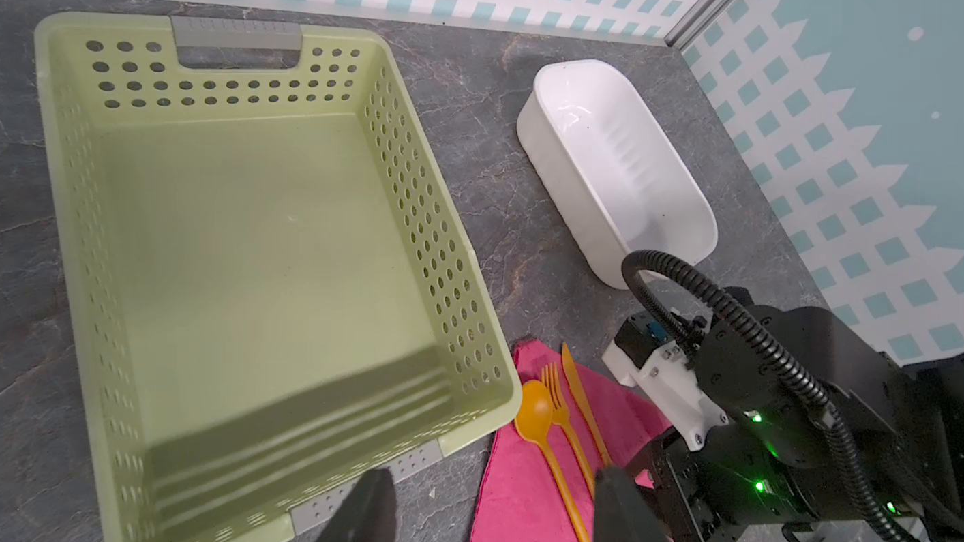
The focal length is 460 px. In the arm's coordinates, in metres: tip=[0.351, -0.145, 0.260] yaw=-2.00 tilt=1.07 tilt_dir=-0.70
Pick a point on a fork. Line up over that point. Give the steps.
Fork: at (549, 369)
Going straight down, the gripper lands at: (313, 522)
Offset right in the picture: about 0.172 m
Offset up in the picture: about 0.106 m
Picture right, in the arm's axes = (cos(yaw), sin(yaw)) = (cos(-2.00), sin(-2.00)) = (-0.416, -0.909)
Picture up, in the arm's axes = (-sin(yaw), cos(yaw)) = (0.909, -0.416)
Move = offset right * picture right + offset up * picture up = 0.172 * (-0.416, -0.909) + 0.106 * (0.909, -0.416) = (0.025, -0.200) m
Target = tip + move = (0.351, -0.145) + (0.025, -0.200) = (0.376, -0.345) m
Length of the move = sqrt(0.025^2 + (-0.200)^2) = 0.202 m
Lined up before the move (within 0.02 m)? 0.202 >= 0.02, so no
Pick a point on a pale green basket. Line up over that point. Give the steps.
Pale green basket: at (290, 343)
Going straight down, the gripper lands at: (313, 522)
Offset right in the picture: about -0.036 m
Offset up in the picture: about 0.100 m
Picture right, in the arm's axes = (cos(yaw), sin(yaw)) = (cos(-2.00), sin(-2.00)) = (-0.416, -0.909)
Picture up, in the arm's axes = (-sin(yaw), cos(yaw)) = (0.909, -0.416)
Move = offset right * picture right + offset up * picture up = -0.036 * (-0.416, -0.909) + 0.100 * (0.909, -0.416) = (0.106, -0.009) m
Target = tip + move = (0.351, -0.145) + (0.106, -0.009) = (0.457, -0.154) m
Length of the move = sqrt(0.106^2 + (-0.009)^2) = 0.106 m
Lined up before the move (within 0.02 m)? 0.106 >= 0.02, so no
